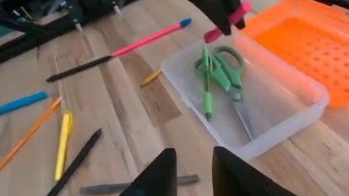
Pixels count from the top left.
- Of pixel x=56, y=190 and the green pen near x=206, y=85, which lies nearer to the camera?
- Pixel x=56, y=190.
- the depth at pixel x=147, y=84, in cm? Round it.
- 46 centimeters.
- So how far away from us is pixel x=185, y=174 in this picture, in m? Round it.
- 0.32 meters.
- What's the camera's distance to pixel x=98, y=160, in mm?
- 372 millimeters.
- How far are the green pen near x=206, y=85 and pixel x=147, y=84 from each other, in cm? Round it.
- 11 centimeters.
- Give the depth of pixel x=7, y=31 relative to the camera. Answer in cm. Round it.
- 77 centimeters.
